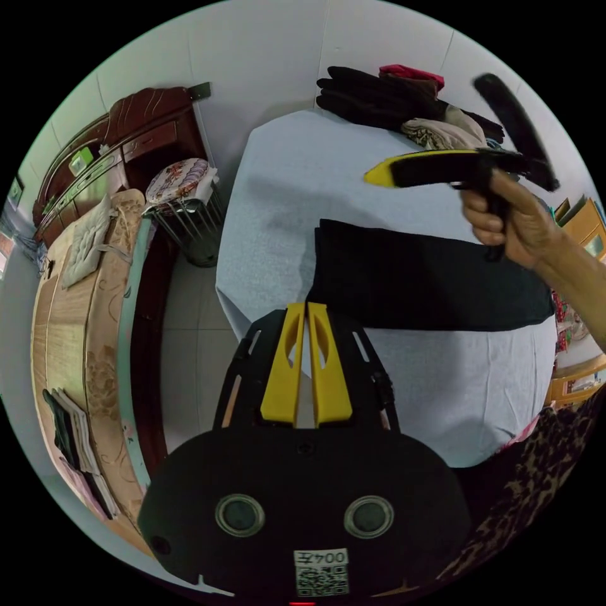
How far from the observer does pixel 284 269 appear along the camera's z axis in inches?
7.66

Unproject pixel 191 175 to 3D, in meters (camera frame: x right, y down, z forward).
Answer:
(-0.417, -0.491, 0.463)

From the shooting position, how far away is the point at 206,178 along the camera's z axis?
520 mm

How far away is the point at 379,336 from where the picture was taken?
0.552 ft

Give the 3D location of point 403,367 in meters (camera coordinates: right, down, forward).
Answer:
(0.102, 0.061, 0.160)

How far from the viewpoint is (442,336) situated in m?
0.169

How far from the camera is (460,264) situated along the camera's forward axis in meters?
0.199

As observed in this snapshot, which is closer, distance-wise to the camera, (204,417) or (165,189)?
(165,189)

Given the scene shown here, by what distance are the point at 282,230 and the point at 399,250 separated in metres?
0.149

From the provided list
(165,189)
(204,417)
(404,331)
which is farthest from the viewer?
(204,417)

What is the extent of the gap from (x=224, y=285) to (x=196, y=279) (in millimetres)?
1038

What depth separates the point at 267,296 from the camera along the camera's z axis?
188 millimetres

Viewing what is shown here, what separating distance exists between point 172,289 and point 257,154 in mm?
1105

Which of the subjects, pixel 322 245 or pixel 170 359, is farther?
pixel 170 359

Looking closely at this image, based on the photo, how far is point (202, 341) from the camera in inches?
36.28

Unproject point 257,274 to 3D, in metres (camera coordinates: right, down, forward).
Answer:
(-0.053, -0.038, 0.194)

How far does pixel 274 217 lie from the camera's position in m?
0.214

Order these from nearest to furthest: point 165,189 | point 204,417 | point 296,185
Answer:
point 296,185
point 165,189
point 204,417

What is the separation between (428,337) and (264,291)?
189mm

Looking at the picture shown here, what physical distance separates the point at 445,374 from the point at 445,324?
58mm

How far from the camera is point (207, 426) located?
79.6 centimetres

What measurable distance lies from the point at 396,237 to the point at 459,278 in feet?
0.357

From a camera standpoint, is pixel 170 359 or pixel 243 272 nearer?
pixel 243 272
